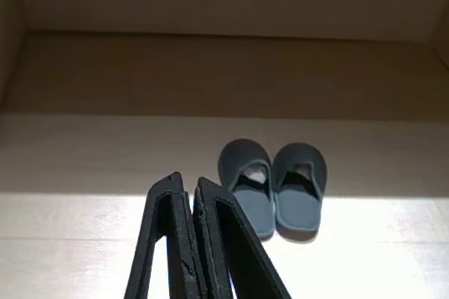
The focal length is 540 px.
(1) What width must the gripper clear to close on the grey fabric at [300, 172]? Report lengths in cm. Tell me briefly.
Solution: The width of the grey fabric at [300, 172] is 9.9 centimeters.
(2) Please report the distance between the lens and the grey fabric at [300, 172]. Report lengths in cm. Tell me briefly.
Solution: The grey fabric at [300, 172] has a depth from the camera of 107.6 centimeters.
